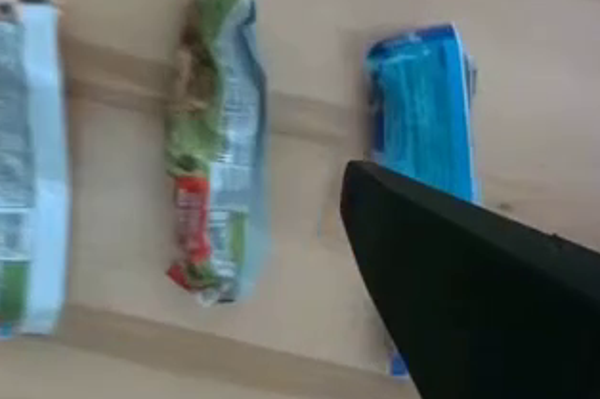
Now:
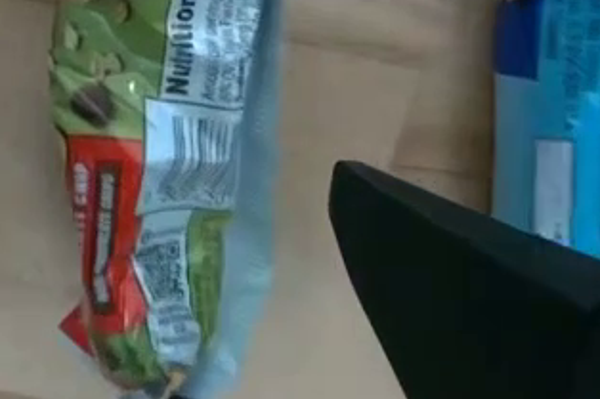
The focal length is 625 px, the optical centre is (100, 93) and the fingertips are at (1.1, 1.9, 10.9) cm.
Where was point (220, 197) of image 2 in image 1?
[241, 205]
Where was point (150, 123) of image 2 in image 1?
[211, 171]
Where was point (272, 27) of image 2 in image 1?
[263, 128]
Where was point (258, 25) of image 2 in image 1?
[257, 128]
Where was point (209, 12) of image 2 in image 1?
[236, 123]
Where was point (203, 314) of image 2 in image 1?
[235, 259]
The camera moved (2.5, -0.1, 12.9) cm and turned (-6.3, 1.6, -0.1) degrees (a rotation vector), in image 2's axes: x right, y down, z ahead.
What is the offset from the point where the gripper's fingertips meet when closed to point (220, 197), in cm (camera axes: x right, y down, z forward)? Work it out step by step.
In image 1: (241, 205)
Lens distortion: small
Corrected for the turn = (241, 205) rotated by (6.3, -1.6, 0.1) degrees = (221, 135)
Parallax in y = 135 - 197 = -62 px
Pixels from centre = 135 - 93 = 42 px
Depth = (focal length * move down - pixels from centre * move ahead) / parallax = (625 * (-0.1) - 42 * 12.9) / (-62) = (-62.5 - 541.8) / (-62) = -604.3 / (-62) = 9.7 cm
Right of the camera = (x - centre x) * depth / focal length = (220 - 100) * 9.7 / 625 = 1.9 cm
Down from the camera = (y - centre y) * depth / focal length = (197 - 93) * 9.7 / 625 = 1.6 cm
From the fingertips = (right, down, depth) - fingertips = (1.9, 1.6, 9.7) - (1.1, 1.9, 10.9) = (0.8, -0.3, -1.2) cm
If I closed now, would that point be between the fingertips? yes
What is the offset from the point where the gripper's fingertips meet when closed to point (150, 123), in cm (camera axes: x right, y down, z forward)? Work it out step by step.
In image 1: (211, 171)
Lens distortion: too large to triangulate
Depth by eye: about 9.6 cm
Right of the camera = (x - centre x) * depth / focal length = (150 - 100) * 9.6 / 625 = 0.8 cm
Down from the camera = (y - centre y) * depth / focal length = (123 - 93) * 9.6 / 625 = 0.5 cm
From the fingertips = (right, down, depth) - fingertips = (0.8, 0.5, 9.6) - (1.1, 1.9, 10.9) = (-0.3, -1.4, -1.3) cm
If I closed now, would that point be between the fingertips? maybe
